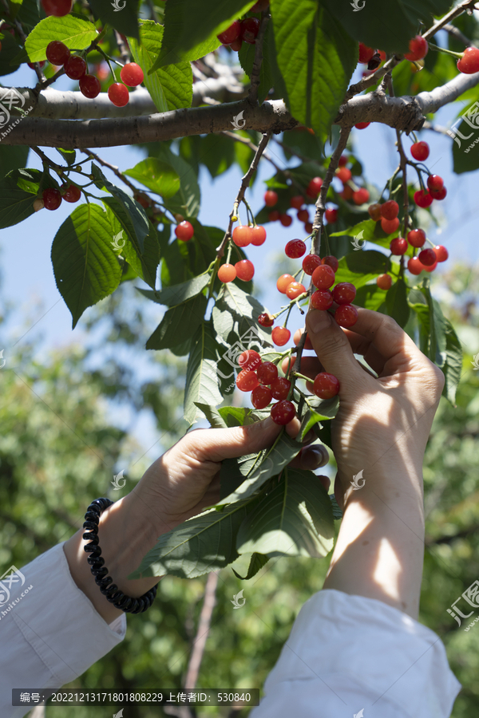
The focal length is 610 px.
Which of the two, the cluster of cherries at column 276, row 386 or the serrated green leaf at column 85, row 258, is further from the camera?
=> serrated green leaf
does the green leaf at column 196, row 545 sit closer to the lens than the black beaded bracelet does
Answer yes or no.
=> yes
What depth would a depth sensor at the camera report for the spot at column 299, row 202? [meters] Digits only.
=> 0.599
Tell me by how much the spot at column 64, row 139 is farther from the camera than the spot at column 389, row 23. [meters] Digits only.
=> 0.094
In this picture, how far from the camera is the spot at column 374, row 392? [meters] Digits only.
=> 0.347
